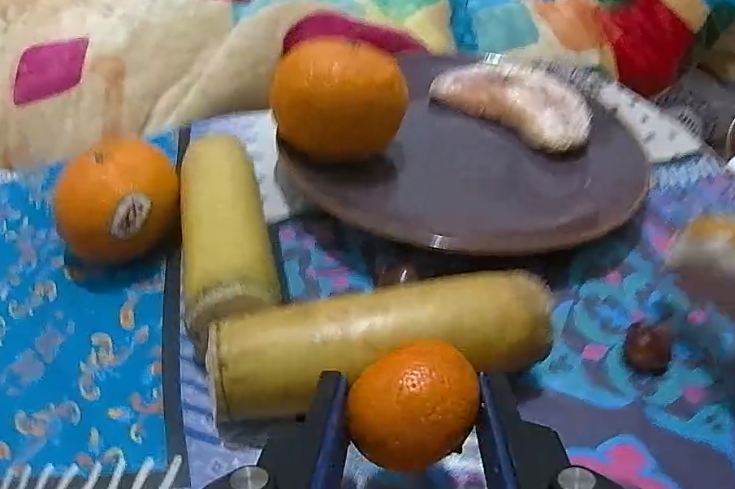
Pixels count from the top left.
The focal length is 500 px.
<question>Exceeds 2 centimeters in width: the small mandarin?
[A] No
[B] Yes</question>
<answer>B</answer>
<question>What distance separates the small mandarin from the camera?
[A] 5 centimeters
[B] 10 centimeters</question>
<answer>B</answer>
